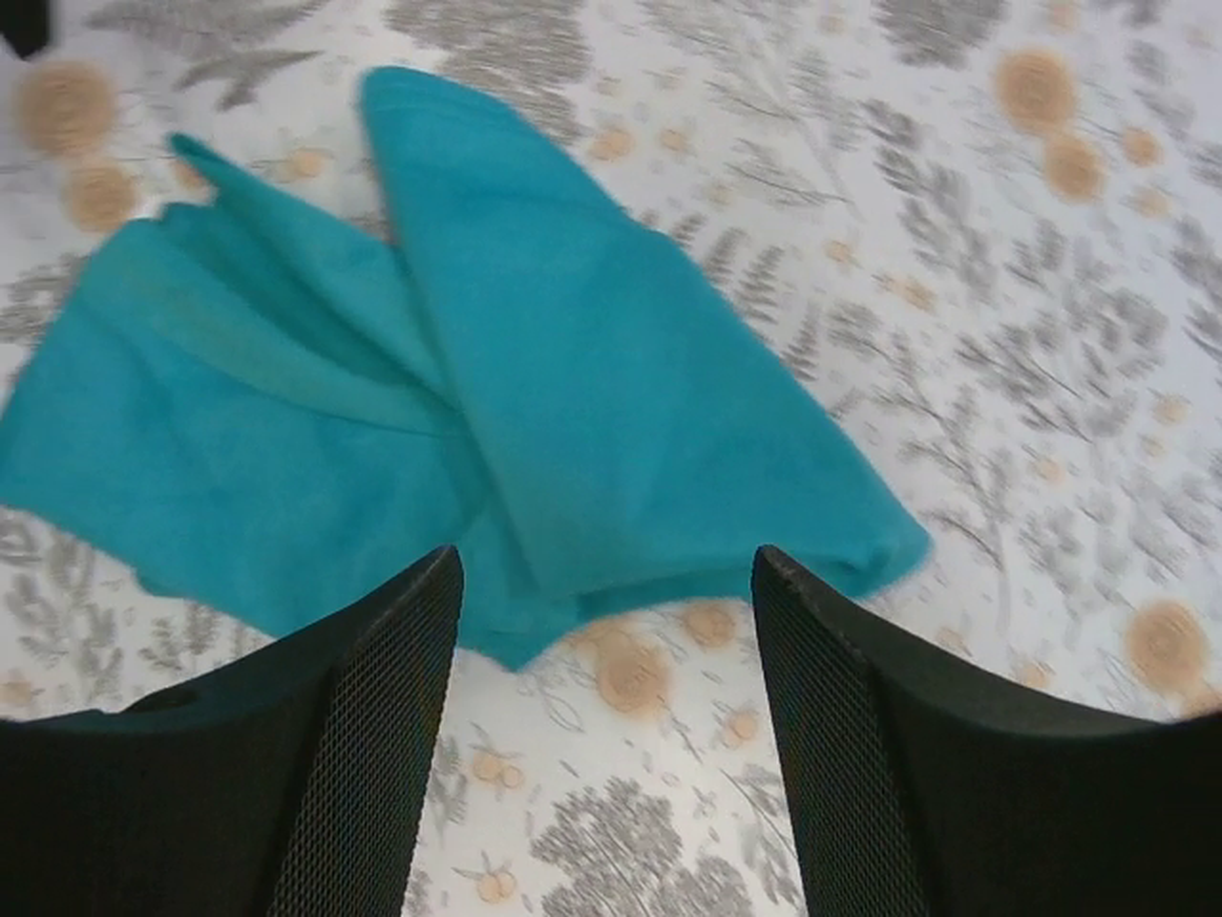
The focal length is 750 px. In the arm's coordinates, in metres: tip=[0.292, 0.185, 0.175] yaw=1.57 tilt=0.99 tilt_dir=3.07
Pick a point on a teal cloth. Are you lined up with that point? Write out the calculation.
Teal cloth: at (273, 402)
Where the gripper would land if lowered vertically: (578, 559)
Error right in the picture ≈ -0.109 m
Error up in the picture ≈ 0.057 m
Picture right, in the arm's axes = (cos(yaw), sin(yaw)) = (cos(1.57), sin(1.57)) = (0.001, 1.000)
Picture up, in the arm's axes = (-sin(yaw), cos(yaw)) = (-1.000, 0.001)
Move = error right * picture right + error up * picture up = -0.109 * (0.001, 1.000) + 0.057 * (-1.000, 0.001) = (-0.057, -0.109) m
Target = tip + move = (0.292, 0.185) + (-0.057, -0.109) = (0.235, 0.076) m
Length of the move = sqrt((-0.057)^2 + (-0.109)^2) = 0.123 m
Lined up (within 0.02 m)? 0.123 >= 0.02, so no
